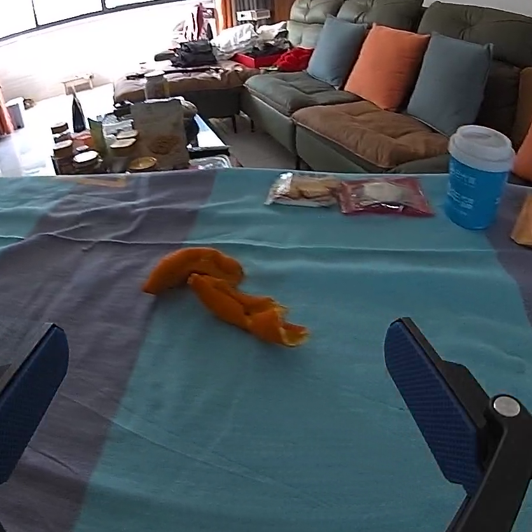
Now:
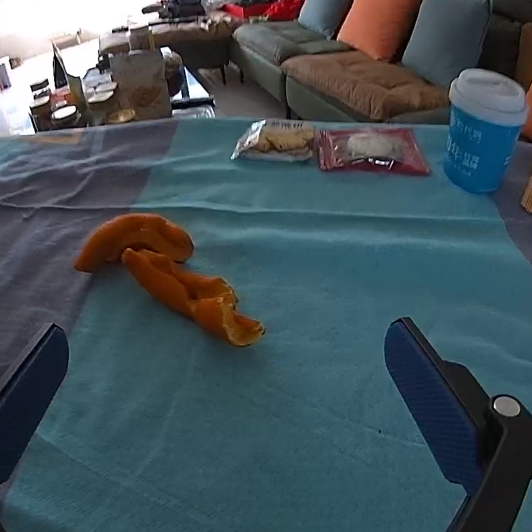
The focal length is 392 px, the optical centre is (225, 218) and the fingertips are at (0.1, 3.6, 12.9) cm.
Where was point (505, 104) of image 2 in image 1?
[494, 154]
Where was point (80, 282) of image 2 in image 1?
[146, 303]
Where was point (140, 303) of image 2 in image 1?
[202, 319]
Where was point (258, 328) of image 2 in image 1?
[303, 332]
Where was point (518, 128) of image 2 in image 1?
[506, 173]
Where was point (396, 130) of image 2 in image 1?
[404, 178]
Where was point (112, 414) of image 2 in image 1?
[185, 405]
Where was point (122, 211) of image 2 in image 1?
[178, 246]
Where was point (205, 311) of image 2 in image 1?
[259, 323]
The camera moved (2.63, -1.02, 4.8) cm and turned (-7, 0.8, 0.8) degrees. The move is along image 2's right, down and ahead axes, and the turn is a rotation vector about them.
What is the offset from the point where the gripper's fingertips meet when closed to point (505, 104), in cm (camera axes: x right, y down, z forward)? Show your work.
Match in image 1: (494, 154)
Lens distortion: too large to triangulate
Depth by eye ≈ 19.4 cm
Right of the camera ≈ 17.8 cm
Down from the camera ≈ -7.3 cm
Offset = (right, down, depth) − fingertips = (17.8, -7.3, 19.4) − (0.1, 3.6, 12.9) = (17.7, -10.9, 6.5) cm
Between the fingers? no
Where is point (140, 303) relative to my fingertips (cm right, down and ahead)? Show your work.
Match in image 1: (202, 319)
Lens distortion: small
Corrected for the turn = (202, 319) rotated by (7, -0.8, -0.8) degrees = (198, 270)
Disparity in x = 198 − 140 = 58 px
Pixels from centre = 198 − 225 = -27 px
Depth = (focal length × move right − pixels from centre × move ahead) ÷ disparity = (392 × 2.63 − (-27) × 4.8) ÷ 58 = (1030.96 − (-129.6)) ÷ 58 = 1160.56 ÷ 58 = 20.0 cm
Right of the camera ≈ -4.5 cm
Down from the camera ≈ 4.5 cm
Offset = (right, down, depth) − fingertips = (-4.5, 4.5, 20.0) − (0.1, 3.6, 12.9) = (-4.6, 0.9, 7.1) cm
Between the fingers? no
